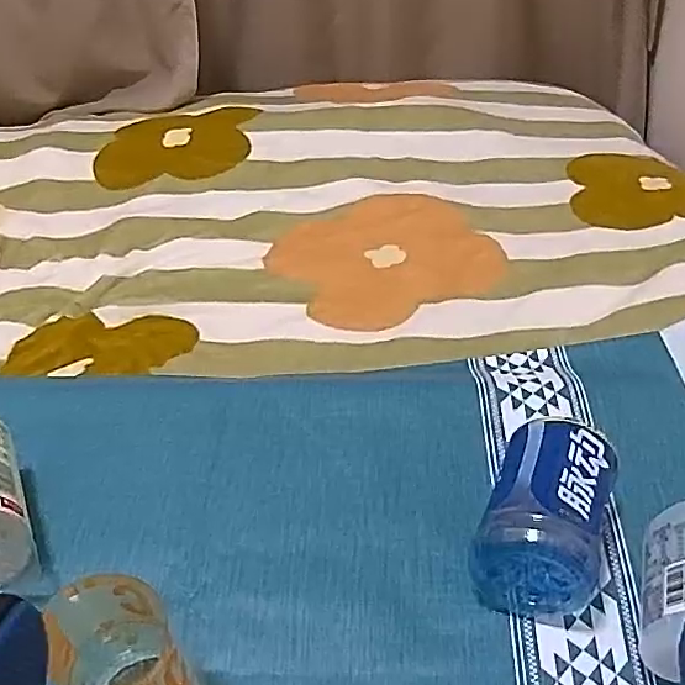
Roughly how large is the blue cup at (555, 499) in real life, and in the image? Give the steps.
Physical span: about 10.4 cm
Edges: (525, 620), (574, 423)
Apparent span = sqrt((574 - 525)^2 + (620 - 423)^2) = 203 px
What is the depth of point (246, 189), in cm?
106.4
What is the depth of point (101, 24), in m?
1.288
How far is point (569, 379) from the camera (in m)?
0.502
